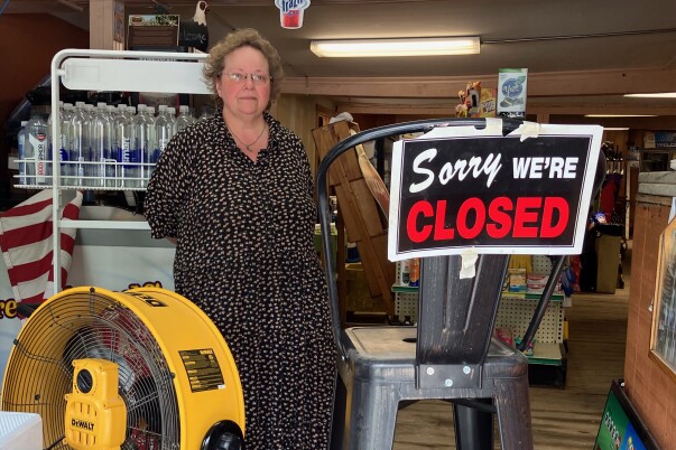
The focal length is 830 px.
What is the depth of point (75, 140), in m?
3.48
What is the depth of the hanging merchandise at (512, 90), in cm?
416.4
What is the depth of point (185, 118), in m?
3.52
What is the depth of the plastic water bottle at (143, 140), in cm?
344.7
